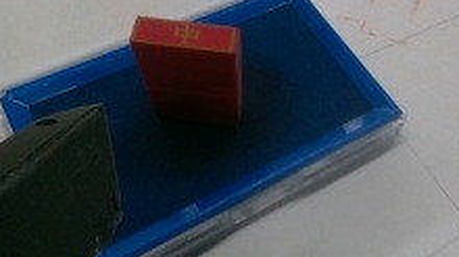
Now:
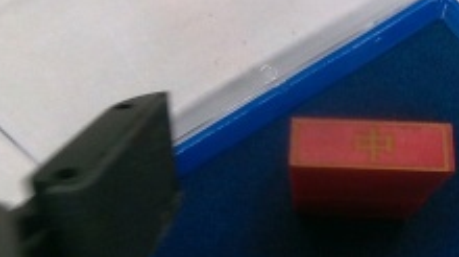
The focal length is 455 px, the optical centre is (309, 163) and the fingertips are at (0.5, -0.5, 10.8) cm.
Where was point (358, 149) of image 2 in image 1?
[177, 36]
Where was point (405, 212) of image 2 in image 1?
[234, 118]
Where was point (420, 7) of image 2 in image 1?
out of view
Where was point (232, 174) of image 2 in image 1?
[116, 88]
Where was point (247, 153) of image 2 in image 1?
[130, 76]
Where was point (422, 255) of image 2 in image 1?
[246, 151]
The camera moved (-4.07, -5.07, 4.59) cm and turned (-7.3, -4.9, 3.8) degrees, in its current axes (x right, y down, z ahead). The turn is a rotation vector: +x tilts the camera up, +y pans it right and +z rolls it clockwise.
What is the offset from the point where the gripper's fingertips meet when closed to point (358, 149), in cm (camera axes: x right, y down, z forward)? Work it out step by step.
Match in image 1: (177, 36)
Lens distortion: small
With the camera's turn undone = (177, 36) rotated by (7.3, 4.9, -3.8) degrees = (203, -17)
Disparity in y = -17 − 149 = -166 px
Pixels from centre = -17 − 163 = -180 px
Depth = (focal length × move down − pixels from centre × move ahead) ÷ disparity = (455 × (-5.07) − (-180) × 4.59) ÷ (-166) = (-2306.85 − (-826.2)) ÷ (-166) = -1480.65 ÷ (-166) = 8.9 cm
Right of the camera = (x − centre x) × depth ÷ focal length = (358 − 309) × 8.9 ÷ 455 = 1.0 cm
Down from the camera = (y − centre y) × depth ÷ focal length = (149 − 163) × 8.9 ÷ 455 = -0.3 cm
Offset = (right, down, depth) − fingertips = (1.0, -0.3, 8.9) − (0.5, -0.5, 10.8) = (0.5, 0.2, -1.9) cm
Would closing now pinch that exact spot? yes
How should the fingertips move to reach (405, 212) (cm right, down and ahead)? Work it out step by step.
Match in image 1: (234, 118)
Lens distortion: small
With the camera's turn undone = (234, 118) rotated by (7.3, 4.9, -3.8) degrees = (268, 63)
Disparity in y = 63 − 212 = -149 px
Pixels from centre = 63 − 163 = -100 px
Depth = (focal length × move down − pixels from centre × move ahead) ÷ disparity = (455 × (-5.07) − (-100) × 4.59) ÷ (-149) = (-2306.85 − (-459)) ÷ (-149) = -1847.85 ÷ (-149) = 12.4 cm
Right of the camera = (x − centre x) × depth ÷ focal length = (405 − 309) × 12.4 ÷ 455 = 2.6 cm
Down from the camera = (y − centre y) × depth ÷ focal length = (212 − 163) × 12.4 ÷ 455 = 1.3 cm
Offset = (right, down, depth) − fingertips = (2.6, 1.3, 12.4) − (0.5, -0.5, 10.8) = (2.1, 1.8, 1.6) cm
Would closing now pinch that exact spot? no
